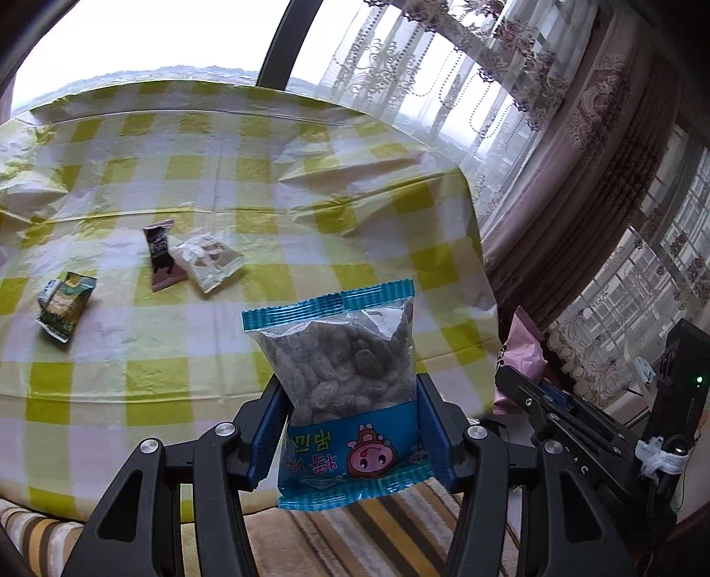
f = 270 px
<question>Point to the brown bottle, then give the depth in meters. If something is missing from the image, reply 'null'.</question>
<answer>null</answer>
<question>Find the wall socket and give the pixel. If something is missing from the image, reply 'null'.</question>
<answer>null</answer>
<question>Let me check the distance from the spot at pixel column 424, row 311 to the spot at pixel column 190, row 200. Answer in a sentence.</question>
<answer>I get 0.346 meters.</answer>
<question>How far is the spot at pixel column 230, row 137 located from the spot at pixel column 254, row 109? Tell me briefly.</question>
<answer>0.094 meters or so.</answer>
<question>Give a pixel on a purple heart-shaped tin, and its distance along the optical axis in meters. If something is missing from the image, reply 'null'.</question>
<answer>null</answer>
